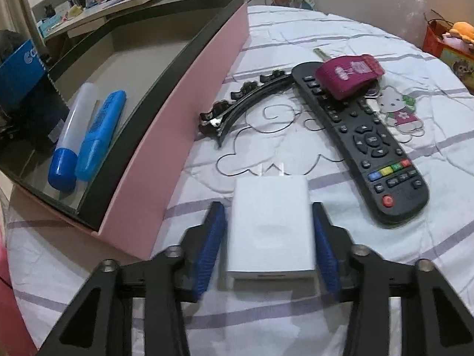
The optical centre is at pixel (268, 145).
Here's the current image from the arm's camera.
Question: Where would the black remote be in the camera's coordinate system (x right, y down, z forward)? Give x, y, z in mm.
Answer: (73, 21, 117)

